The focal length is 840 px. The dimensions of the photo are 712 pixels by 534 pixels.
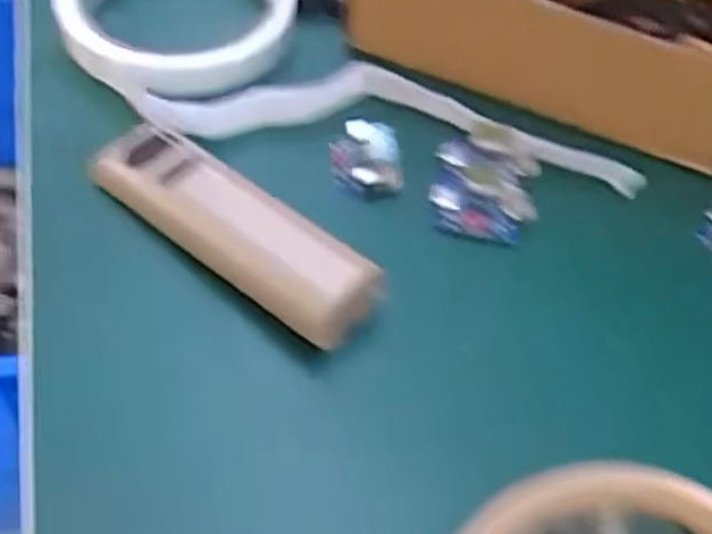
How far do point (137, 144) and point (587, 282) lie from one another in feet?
0.536

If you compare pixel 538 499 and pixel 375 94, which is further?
pixel 375 94

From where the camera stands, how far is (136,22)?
1.228 ft

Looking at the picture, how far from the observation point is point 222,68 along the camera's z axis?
31.9cm

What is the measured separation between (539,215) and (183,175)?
12.4cm

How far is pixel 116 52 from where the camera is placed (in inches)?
12.41

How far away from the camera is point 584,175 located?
315mm

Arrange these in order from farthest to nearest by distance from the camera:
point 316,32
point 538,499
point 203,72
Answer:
point 316,32 > point 203,72 > point 538,499

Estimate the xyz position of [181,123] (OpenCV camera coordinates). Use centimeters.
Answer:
(-6.4, -5.2, 30.9)

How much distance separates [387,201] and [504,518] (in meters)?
0.186

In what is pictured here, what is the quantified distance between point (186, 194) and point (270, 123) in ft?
0.189

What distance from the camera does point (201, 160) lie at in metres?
0.286

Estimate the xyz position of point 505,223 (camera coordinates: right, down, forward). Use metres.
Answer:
(0.053, -0.015, 0.296)

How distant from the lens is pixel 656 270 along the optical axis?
294 mm

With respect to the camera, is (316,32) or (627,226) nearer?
(627,226)

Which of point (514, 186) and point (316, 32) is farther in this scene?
point (316, 32)

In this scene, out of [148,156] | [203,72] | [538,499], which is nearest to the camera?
[538,499]

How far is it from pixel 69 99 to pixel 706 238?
9.63 inches

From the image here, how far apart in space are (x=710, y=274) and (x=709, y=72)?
0.233 ft

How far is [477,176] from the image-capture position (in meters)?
0.306

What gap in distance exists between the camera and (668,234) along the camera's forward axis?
303 mm

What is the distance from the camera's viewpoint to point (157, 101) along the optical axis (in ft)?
1.010

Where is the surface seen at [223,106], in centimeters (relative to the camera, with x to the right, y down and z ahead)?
(-4.9, -5.9, 31.1)
